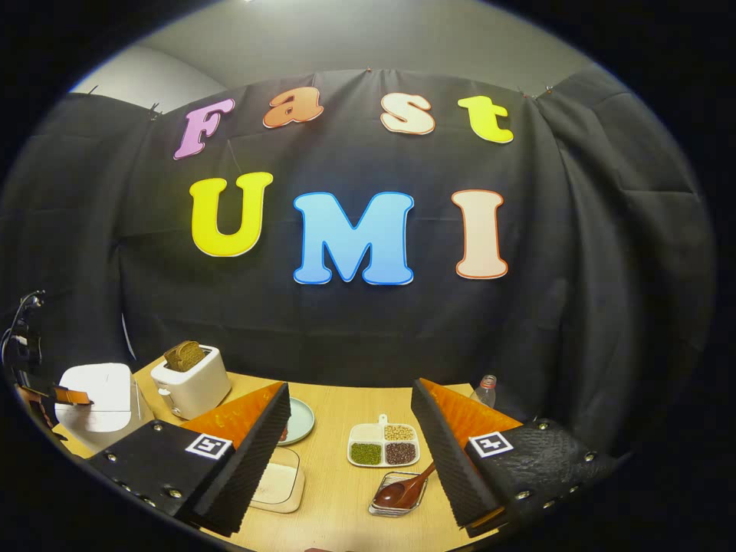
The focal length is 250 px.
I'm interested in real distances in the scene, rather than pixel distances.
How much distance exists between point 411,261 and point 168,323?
2.816ft

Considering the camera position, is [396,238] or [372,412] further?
[396,238]

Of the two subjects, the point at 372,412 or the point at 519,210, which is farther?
the point at 519,210

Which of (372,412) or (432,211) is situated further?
(432,211)

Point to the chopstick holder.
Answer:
[389, 506]

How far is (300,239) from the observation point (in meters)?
0.662

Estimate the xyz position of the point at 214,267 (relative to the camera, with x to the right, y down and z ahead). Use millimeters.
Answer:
(-470, -33, 654)

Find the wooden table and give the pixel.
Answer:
[333, 506]

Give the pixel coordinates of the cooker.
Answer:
[99, 395]

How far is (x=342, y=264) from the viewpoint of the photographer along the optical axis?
0.669m

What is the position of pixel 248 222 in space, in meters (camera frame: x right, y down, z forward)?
(-0.347, -0.180, 0.649)

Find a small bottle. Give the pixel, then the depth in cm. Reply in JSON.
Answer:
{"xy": [484, 391], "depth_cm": 36.9}

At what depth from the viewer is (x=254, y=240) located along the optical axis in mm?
653

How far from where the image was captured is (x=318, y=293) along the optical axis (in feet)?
2.203

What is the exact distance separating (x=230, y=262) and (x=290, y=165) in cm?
37.7

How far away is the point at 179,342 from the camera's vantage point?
65.7cm

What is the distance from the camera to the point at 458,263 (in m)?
0.673

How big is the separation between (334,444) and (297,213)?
2.182 ft

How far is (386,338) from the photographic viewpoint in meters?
0.680

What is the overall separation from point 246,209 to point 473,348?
0.837 m

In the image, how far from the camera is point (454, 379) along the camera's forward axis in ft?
2.266
